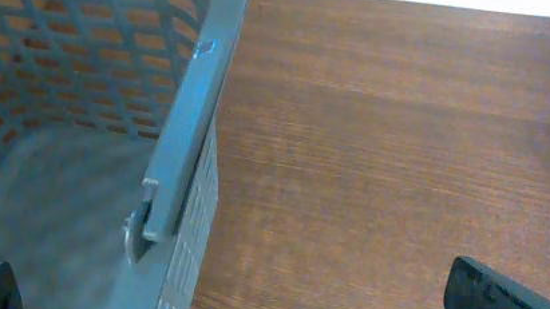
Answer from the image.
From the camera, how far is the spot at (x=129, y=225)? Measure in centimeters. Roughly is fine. Estimated at 15 centimeters.
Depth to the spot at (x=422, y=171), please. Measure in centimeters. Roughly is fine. 46 centimeters or so.
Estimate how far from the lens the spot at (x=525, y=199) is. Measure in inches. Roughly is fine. I'd say 18 inches.
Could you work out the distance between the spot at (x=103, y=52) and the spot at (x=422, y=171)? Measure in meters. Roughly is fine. Around 0.33 meters.
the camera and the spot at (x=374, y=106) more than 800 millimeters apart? nope
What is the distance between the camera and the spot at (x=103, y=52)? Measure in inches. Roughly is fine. Its depth is about 13 inches.
